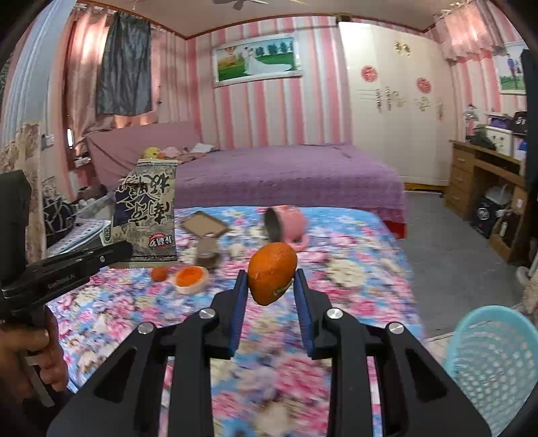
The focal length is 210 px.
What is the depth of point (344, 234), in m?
0.409
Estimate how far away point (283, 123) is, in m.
2.714
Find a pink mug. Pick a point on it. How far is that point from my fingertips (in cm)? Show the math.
Where the fingertips would meet: pixel (271, 277), depth ≈ 12.9 cm
Pink mug: pixel (284, 222), depth ≈ 37.8 cm
Forward = object depth - fingertip depth = 37.8 - 12.9 = 24.9 cm
Right of the fingertips ≈ 2.7 cm
Down from the fingertips ≈ -3.4 cm
Straight-line distance = √(forward² + right² + down²) = √(24.9² + 2.7² + (-3.4)²) = 25.3 cm
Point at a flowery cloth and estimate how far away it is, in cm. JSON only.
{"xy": [269, 390], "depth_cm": 15.8}
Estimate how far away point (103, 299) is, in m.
0.272
